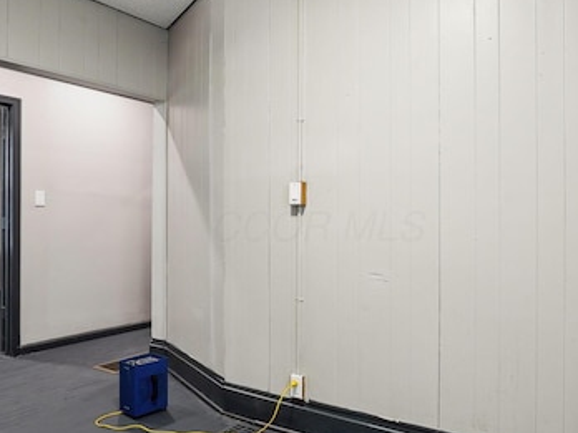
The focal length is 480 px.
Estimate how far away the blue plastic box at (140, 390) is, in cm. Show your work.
Endpoints: (143, 354), (143, 418)
True size ≈ 36.0 cm
Apparent size = 418 - 354 = 64 px
Distance from the camera = focal length · true size / apparent size = 480 · 36.0 / 64 = 270.0 cm
